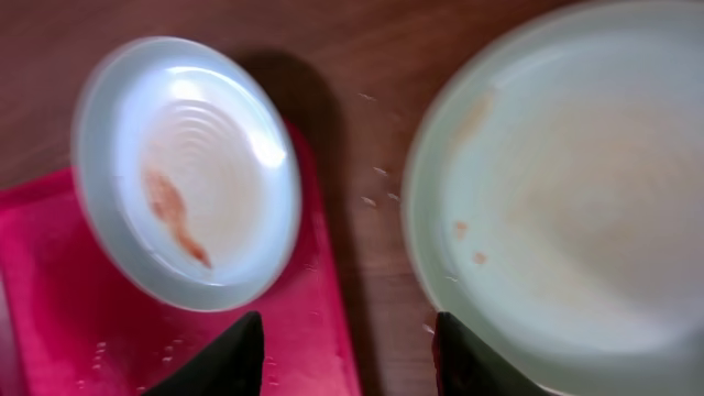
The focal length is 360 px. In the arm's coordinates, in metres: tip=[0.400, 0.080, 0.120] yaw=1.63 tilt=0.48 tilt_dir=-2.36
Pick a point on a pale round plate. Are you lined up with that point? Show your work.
Pale round plate: at (572, 188)
Spot straight below the gripper: (418, 241)
Error right in the image ≈ 0.080 m
Error up in the image ≈ 0.033 m
Image right, in the arm's axes = (cos(yaw), sin(yaw)) = (cos(1.63), sin(1.63)) = (-0.059, 0.998)
Image up, in the arm's axes = (-sin(yaw), cos(yaw)) = (-0.998, -0.059)
Move = error right × image right + error up × image up = 0.080 × (-0.059, 0.998) + 0.033 × (-0.998, -0.059) = (-0.038, 0.078) m
New position = tip + move = (0.400, 0.080) + (-0.038, 0.078) = (0.362, 0.158) m
Distance to move = √((-0.038)² + 0.078²) = 0.087 m
Lined up (within 0.02 m)? 0.087 ≥ 0.02, so no
